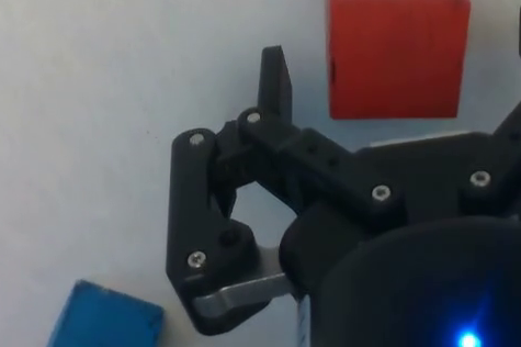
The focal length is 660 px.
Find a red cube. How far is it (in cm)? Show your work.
Pixel: (396, 30)
Edges: (327, 35), (468, 33)
Apparent size = sqrt((468 - 327)^2 + (35 - 33)^2) = 141 px
True size ≈ 5.0 cm
Depth = focal length * true size / apparent size = 660 * 5.0 / 141 = 23.4 cm
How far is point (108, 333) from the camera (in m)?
0.348
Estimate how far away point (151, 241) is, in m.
0.351
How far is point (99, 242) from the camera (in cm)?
35.1
